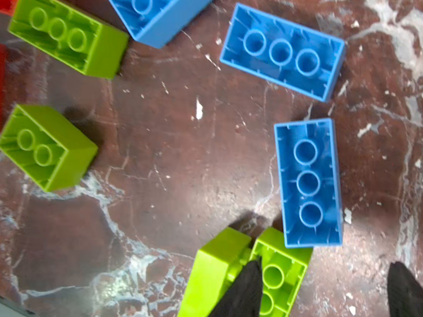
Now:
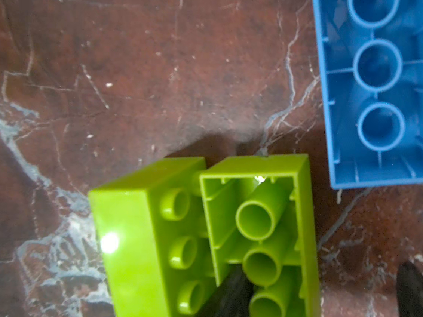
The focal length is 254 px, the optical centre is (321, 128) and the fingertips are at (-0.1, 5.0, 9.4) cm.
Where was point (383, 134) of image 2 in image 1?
[314, 217]
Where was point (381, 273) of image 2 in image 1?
[325, 305]
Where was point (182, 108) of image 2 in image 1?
[208, 192]
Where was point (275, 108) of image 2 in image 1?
[262, 195]
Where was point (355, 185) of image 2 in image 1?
[298, 246]
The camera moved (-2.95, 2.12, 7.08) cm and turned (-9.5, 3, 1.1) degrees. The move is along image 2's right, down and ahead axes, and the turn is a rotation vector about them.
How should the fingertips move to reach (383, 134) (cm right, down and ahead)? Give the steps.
In image 1: (314, 217)
Lens distortion: small
Corrected for the turn = (314, 217) rotated by (9.5, -3, -1.1) degrees = (302, 172)
Shift in x = 302 - 383 = -81 px
Pixels from centre = 302 - 321 = -19 px
Depth = (focal length × move right - pixels from centre × move ahead) / shift = (254 × (-2.95) - (-19) × 7.08) / (-81) = (-749.3 - (-134.52)) / (-81) = -614.78 / (-81) = 7.6 cm
Right of the camera = (x - centre x) × depth / focal length = (383 - 321) × 7.6 / 254 = 1.9 cm
Down from the camera = (y - centre y) × depth / focal length = (134 - 128) × 7.6 / 254 = 0.2 cm
From the fingertips = (right, down, depth) - fingertips = (1.9, 0.2, 7.6) - (-0.1, 5.0, 9.4) = (2.0, -4.8, -1.8) cm
Between the fingers? no
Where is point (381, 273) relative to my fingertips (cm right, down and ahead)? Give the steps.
In image 1: (325, 305)
Lens distortion: small
Corrected for the turn = (325, 305) rotated by (9.5, -3, -1.1) degrees = (315, 249)
Shift in x = 315 - 381 = -66 px
Pixels from centre = 315 - 321 = -6 px
Depth = (focal length × move right - pixels from centre × move ahead) / shift = (254 × (-2.95) - (-6) × 7.08) / (-66) = (-749.3 - (-42.48)) / (-66) = -706.82 / (-66) = 10.7 cm
Right of the camera ≈ 2.6 cm
Down from the camera ≈ 5.7 cm
From the fingertips = (right, down, depth) - fingertips = (2.6, 5.7, 10.7) - (-0.1, 5.0, 9.4) = (2.7, 0.7, 1.3) cm
Between the fingers? maybe
